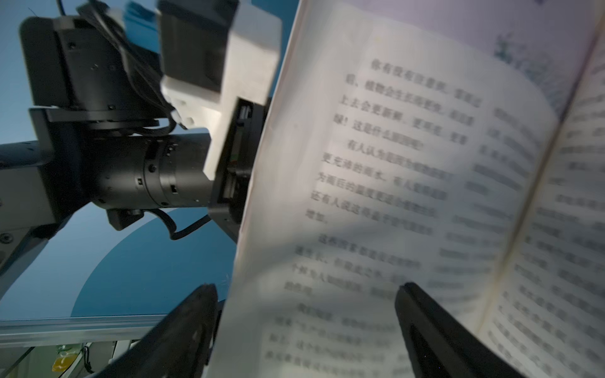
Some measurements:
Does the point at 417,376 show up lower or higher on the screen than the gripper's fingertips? Lower.
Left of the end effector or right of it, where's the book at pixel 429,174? Right.
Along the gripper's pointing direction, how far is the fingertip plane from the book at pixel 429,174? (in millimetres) 35 mm.
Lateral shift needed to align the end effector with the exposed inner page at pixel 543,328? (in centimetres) Right 14 cm.
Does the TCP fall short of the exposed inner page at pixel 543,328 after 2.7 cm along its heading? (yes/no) No.
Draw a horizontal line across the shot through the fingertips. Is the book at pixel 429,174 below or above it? Above.
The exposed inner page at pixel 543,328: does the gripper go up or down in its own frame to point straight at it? Down.
